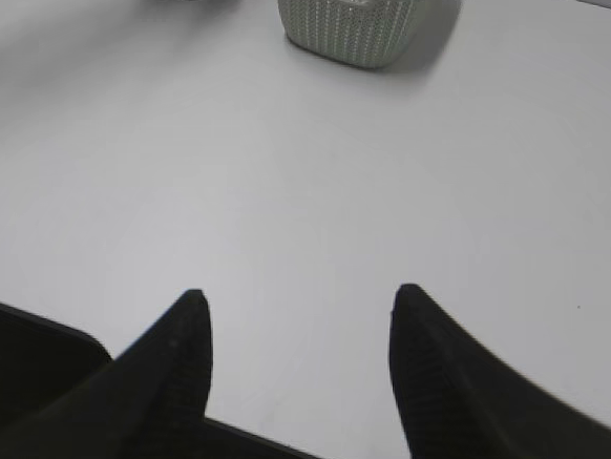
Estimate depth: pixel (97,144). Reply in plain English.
It's about 43.3 cm away.
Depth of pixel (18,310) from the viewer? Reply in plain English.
It's roughly 35.0 cm from the lens.
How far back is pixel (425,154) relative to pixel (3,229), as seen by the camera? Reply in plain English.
Estimated 6.8 cm.
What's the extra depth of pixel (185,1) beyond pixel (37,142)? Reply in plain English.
12.1 cm, approximately.
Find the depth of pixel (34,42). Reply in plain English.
Its depth is about 49.7 cm.
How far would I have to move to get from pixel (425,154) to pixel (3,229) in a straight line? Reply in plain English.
Somewhere around 34.0 cm.
